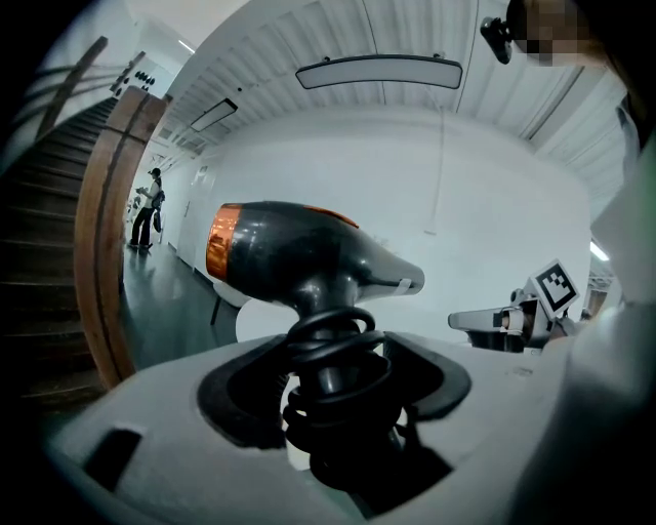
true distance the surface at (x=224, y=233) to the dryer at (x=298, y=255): 5 cm
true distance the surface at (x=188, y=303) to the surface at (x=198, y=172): 264 cm
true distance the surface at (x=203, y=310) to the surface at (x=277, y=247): 188 cm
